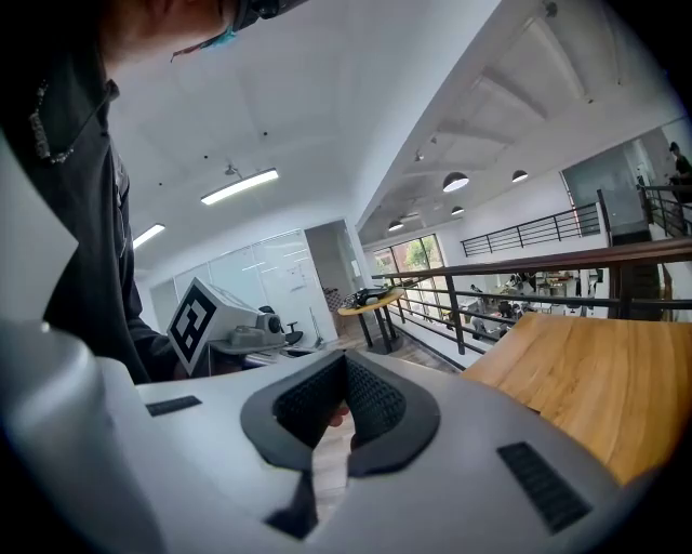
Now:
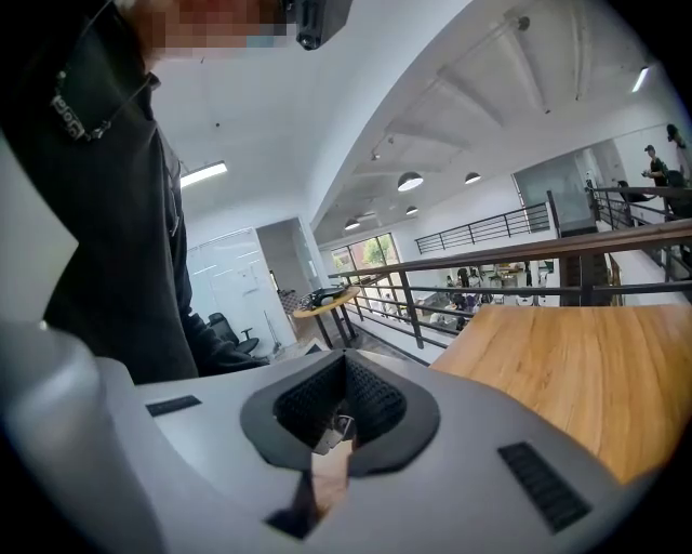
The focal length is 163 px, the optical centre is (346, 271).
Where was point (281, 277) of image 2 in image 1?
[325, 276]
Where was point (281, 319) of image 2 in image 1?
[325, 316]
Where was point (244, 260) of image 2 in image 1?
[293, 258]
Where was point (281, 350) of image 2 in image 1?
[323, 344]
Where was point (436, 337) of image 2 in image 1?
[478, 343]
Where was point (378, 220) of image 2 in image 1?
[422, 221]
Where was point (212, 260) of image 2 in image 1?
[262, 257]
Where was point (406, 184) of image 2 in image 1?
[451, 185]
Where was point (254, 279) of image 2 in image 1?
[302, 277]
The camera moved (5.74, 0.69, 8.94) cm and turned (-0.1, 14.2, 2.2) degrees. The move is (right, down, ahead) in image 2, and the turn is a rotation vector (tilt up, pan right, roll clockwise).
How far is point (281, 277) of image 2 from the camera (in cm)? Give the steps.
Match in image 1: (325, 276)
Lens distortion: small
Without the rotation = (325, 276) rotated by (0.1, -14.2, -2.2) degrees = (282, 278)
Disparity in x = 282 − 281 = 1 px, too small to triangulate
Depth ≈ 477.4 cm
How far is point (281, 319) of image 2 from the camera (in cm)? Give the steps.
Match in image 1: (325, 316)
Lens distortion: small
Without the rotation = (325, 316) rotated by (0.1, -14.2, -2.2) degrees = (284, 320)
Disparity in x = 284 − 281 = 3 px, too small to triangulate
Depth ≈ 285.4 cm
